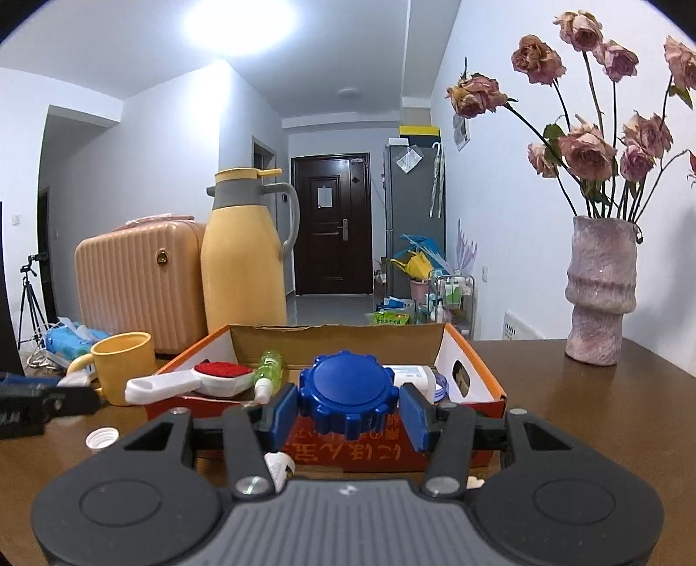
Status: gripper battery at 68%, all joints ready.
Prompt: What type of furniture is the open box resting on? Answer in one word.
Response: Table

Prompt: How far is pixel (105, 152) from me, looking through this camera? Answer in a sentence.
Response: The distance between the lens and pixel (105, 152) is 2.50 meters.

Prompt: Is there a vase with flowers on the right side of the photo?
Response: Yes, there is.

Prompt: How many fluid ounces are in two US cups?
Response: Two US cups contain 16 US fluid ounces.

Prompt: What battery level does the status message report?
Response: The gripper battery is at 68%.

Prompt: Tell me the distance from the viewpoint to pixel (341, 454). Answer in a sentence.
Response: The camera sees pixel (341, 454) at a depth of 0.25 meters.

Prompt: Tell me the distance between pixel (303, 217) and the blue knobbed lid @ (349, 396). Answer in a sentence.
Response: distance from pixel (303, 217) to the blue knobbed lid @ (349, 396) is roughly 4.81 meters

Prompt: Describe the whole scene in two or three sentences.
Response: A black gripper holds a blue, knobbed round object over a brown table, in front of an open box containing a brush and bottles. A yellow jug, a yellow mug, a peach suitcase and a vase of dusty pink flowers are around it. Behind them, a white-walled room leads back to a dark door.

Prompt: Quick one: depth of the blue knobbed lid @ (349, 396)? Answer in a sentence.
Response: The blue knobbed lid @ (349, 396) sits 0.14 meters from the camera.

